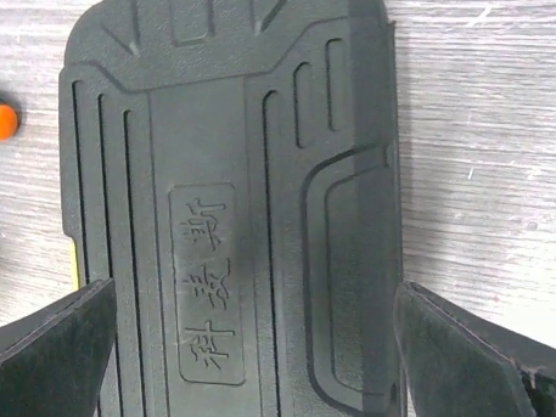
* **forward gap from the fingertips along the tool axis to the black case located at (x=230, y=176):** 0.05 meters.
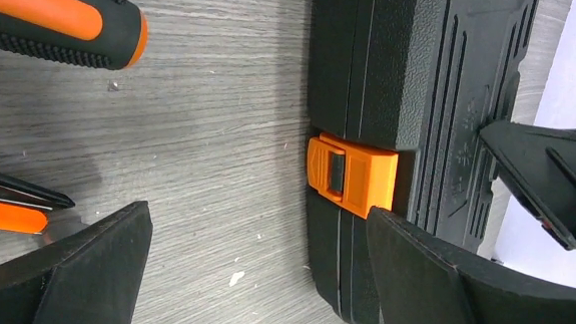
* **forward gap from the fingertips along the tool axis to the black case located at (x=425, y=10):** 0.07 meters.
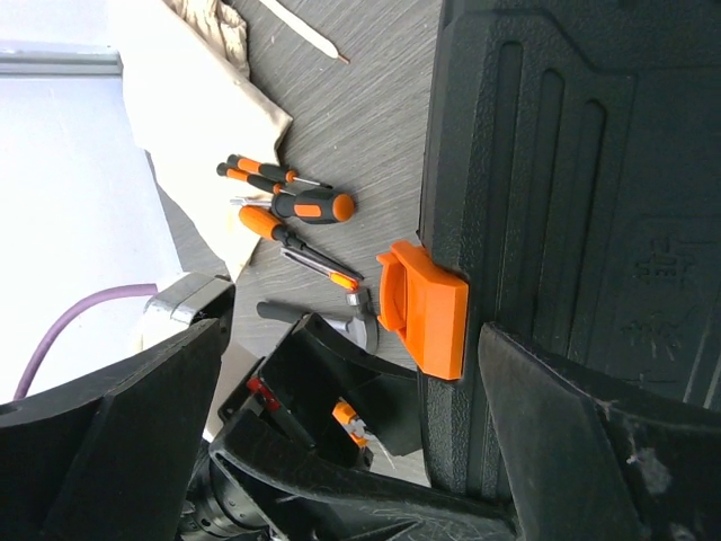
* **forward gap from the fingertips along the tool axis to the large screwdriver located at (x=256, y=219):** 0.27 meters.
